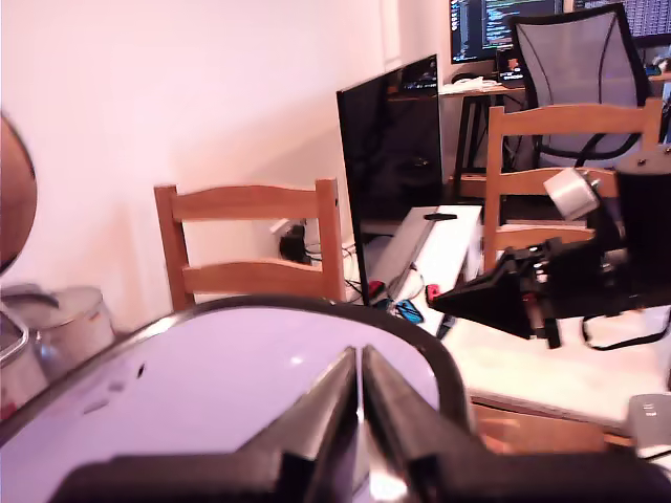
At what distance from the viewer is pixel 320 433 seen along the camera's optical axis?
85 mm

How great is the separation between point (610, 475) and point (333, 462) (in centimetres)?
4.9

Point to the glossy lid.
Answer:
(210, 366)

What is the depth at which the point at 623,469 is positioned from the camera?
5.3 centimetres

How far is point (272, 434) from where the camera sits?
85mm

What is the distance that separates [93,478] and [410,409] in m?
0.057

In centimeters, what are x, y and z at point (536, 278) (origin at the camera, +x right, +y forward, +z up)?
(14.8, 35.7, -2.2)

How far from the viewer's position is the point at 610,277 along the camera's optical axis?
0.341 meters

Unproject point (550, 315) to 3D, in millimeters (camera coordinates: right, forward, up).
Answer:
(153, 346, -48)

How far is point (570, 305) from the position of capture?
35.3 cm

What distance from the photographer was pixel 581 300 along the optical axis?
0.350m

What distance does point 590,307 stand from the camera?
348mm

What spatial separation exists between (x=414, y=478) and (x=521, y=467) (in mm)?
19

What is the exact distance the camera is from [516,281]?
0.358m
